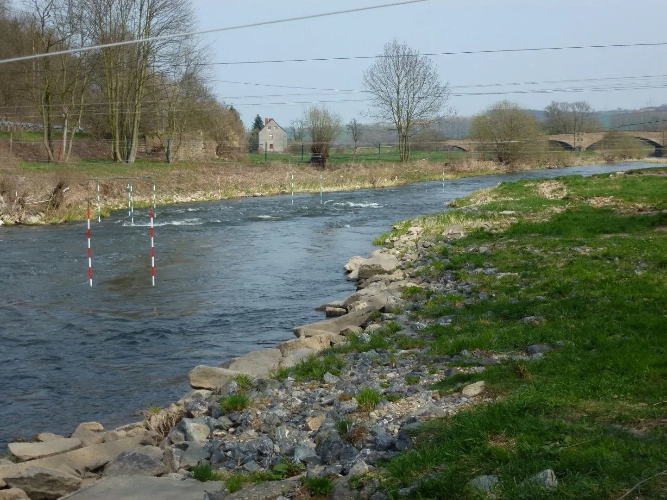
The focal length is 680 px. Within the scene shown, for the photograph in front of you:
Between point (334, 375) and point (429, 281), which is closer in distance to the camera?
point (334, 375)

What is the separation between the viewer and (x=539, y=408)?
5.13 meters

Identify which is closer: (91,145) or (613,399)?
(613,399)

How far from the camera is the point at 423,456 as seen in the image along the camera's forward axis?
15.0 ft

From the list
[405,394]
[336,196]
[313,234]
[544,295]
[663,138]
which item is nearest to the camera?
[405,394]

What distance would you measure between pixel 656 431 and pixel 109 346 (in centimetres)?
835

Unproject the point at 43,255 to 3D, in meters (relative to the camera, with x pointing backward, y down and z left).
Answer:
(-18.86, 0.15, 8.03)

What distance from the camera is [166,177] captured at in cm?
3838

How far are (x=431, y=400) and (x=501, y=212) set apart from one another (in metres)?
15.4

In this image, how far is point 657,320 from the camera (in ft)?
24.2

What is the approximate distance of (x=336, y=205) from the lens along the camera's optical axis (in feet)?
110

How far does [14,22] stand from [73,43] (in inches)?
207

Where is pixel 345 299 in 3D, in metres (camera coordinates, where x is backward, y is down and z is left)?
(-12.88, 0.93, -0.23)

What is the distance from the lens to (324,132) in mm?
56750

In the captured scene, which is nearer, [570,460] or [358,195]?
[570,460]

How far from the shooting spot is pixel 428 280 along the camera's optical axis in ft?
41.9

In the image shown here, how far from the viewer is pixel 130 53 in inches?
1638

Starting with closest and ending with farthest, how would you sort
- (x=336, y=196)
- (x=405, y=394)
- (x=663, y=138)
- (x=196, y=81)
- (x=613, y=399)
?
1. (x=613, y=399)
2. (x=405, y=394)
3. (x=336, y=196)
4. (x=196, y=81)
5. (x=663, y=138)

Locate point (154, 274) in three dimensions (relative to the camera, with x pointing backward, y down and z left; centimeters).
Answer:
(-1642, 60, 431)

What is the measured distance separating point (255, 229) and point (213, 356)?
1535 centimetres

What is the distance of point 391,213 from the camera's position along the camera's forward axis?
3002cm

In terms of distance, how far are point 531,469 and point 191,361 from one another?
658 cm

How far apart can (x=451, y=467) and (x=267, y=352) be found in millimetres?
5059
